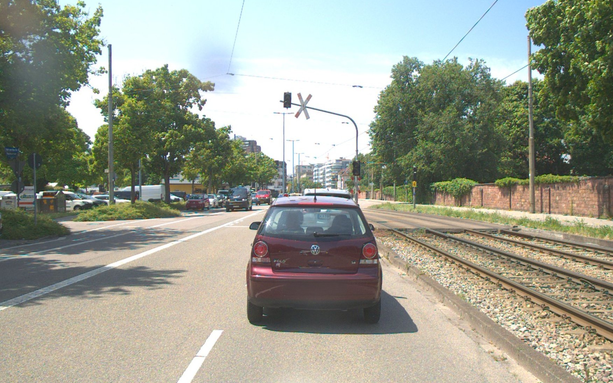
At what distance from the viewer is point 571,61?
24412mm

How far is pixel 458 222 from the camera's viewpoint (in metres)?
27.2

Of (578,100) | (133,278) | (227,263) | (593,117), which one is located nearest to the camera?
(133,278)

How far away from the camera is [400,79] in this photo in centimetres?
7140

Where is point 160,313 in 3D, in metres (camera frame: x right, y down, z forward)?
(-1.83, 1.45, 7.13)

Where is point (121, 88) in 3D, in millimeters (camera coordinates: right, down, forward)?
(-13418, -7146, 41349)

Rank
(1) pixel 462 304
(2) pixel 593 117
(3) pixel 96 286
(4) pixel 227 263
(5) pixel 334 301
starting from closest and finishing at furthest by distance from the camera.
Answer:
(5) pixel 334 301 → (1) pixel 462 304 → (3) pixel 96 286 → (4) pixel 227 263 → (2) pixel 593 117

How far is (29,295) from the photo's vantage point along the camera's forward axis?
824 cm

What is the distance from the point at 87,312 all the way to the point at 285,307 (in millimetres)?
2768

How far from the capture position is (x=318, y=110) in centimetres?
2920

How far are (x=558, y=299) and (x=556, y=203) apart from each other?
92.8 feet

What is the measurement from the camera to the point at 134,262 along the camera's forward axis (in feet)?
40.1

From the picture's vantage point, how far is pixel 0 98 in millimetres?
20253

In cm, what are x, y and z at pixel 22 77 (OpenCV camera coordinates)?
(-940, -358, 1890)

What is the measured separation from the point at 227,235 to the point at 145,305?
12.3 metres

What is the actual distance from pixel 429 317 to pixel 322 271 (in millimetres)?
1872

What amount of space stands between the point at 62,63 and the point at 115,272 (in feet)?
41.3

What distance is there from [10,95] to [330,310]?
63.7 ft

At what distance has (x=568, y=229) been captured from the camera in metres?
19.8

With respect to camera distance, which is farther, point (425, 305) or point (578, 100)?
point (578, 100)

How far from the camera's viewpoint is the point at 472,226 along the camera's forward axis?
24.3m

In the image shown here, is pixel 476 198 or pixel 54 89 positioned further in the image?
pixel 476 198
